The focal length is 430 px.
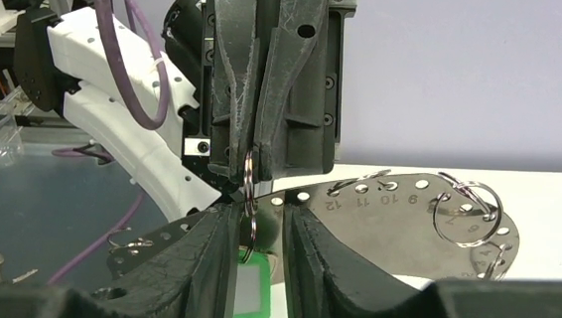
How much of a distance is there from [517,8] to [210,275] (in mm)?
638

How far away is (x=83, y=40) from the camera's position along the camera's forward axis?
385 millimetres

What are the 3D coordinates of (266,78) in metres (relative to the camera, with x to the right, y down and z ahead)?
(-0.006, -0.031, 0.163)

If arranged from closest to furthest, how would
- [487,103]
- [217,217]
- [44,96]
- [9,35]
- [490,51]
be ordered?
[217,217]
[44,96]
[490,51]
[487,103]
[9,35]

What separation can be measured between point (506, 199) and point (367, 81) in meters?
0.281

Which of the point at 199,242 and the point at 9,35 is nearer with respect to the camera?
the point at 199,242

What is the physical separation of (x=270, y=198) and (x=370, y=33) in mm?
525

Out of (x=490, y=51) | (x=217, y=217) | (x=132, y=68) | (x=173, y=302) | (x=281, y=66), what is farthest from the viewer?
(x=490, y=51)

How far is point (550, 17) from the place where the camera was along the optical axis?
0.591 m

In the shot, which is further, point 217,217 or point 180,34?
point 180,34

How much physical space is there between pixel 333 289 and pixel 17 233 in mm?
671

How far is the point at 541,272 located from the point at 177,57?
533 mm

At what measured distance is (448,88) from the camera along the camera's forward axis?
667 mm

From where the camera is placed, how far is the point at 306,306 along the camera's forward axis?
0.287ft

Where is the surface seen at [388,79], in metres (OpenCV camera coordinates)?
(0.164, -0.120, 0.662)

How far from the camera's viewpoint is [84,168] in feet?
2.385

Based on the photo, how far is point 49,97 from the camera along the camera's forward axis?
44.3cm

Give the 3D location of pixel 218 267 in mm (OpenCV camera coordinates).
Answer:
(-15, 27, 106)

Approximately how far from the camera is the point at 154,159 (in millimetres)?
443

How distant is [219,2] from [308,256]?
14.0 cm

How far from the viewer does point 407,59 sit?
64.0 cm

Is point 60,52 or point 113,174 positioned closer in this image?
point 60,52

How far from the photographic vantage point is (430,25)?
0.607m
